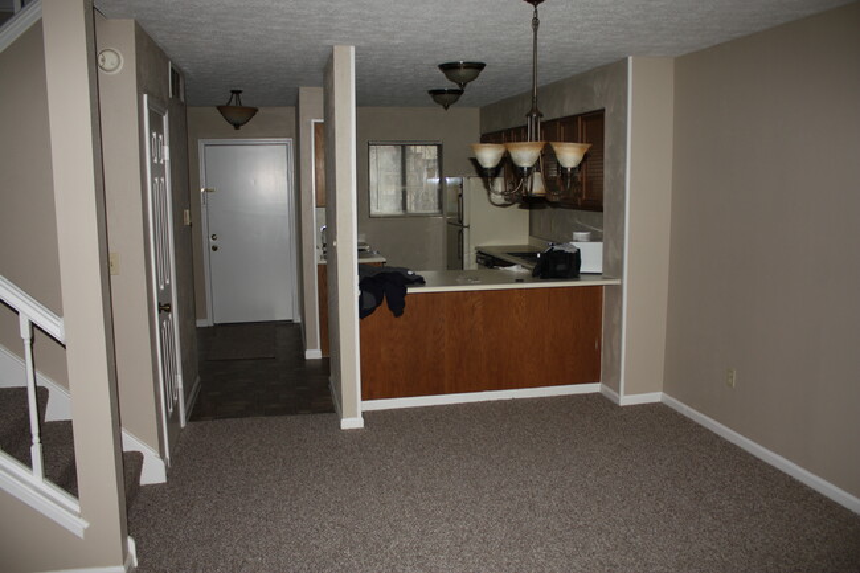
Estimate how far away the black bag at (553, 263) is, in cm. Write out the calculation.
Endpoints: (533, 266), (580, 266)
Actual size: about 34.5 cm
Size in pixels = 580 - 533 = 47 px
Focal length: about 710 px
Distance from the camera = focal length * actual size / size in pixels = 710 * 34.5 / 47 = 521.2 cm
